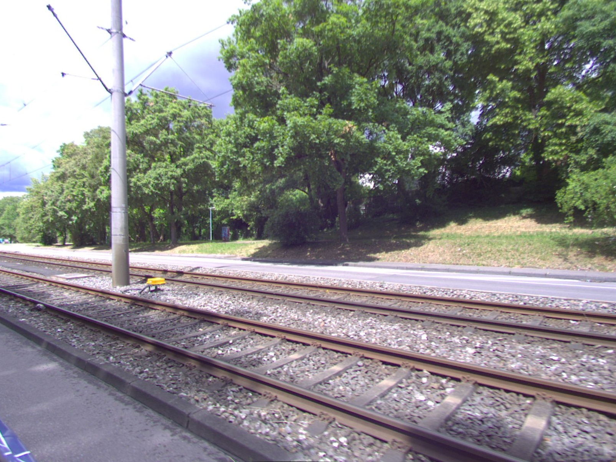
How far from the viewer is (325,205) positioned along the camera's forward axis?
1283 inches

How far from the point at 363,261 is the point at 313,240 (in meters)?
5.53

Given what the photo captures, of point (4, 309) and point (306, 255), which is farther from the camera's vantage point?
point (306, 255)

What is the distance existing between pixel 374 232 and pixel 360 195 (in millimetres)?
9307

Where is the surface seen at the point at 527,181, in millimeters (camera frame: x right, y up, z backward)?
(16541, 3652, -29499)

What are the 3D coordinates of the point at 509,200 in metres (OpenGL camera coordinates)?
(14.27, 2.14, -27.78)

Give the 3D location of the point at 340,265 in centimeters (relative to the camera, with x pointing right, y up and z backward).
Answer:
(146, -152, -1719)

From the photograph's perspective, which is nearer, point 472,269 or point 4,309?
point 4,309

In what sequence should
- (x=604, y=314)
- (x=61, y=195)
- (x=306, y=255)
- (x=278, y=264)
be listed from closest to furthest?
(x=604, y=314)
(x=278, y=264)
(x=306, y=255)
(x=61, y=195)

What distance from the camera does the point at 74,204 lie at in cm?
3642

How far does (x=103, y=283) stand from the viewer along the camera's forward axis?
1194cm

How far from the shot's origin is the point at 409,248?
18123 millimetres

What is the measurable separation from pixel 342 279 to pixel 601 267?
27.5 feet

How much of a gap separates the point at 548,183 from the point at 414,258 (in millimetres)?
13064

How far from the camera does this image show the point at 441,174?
27.5 meters

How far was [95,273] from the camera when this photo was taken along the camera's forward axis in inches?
591

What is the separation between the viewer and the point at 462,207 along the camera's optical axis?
1058 inches

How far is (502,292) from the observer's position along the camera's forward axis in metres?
8.88

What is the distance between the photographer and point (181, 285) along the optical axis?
10916mm

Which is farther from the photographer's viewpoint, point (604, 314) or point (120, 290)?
point (120, 290)

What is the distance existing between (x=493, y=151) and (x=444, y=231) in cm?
666

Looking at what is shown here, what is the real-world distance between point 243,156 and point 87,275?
767 centimetres

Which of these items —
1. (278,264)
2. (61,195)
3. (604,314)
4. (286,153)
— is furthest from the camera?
(61,195)
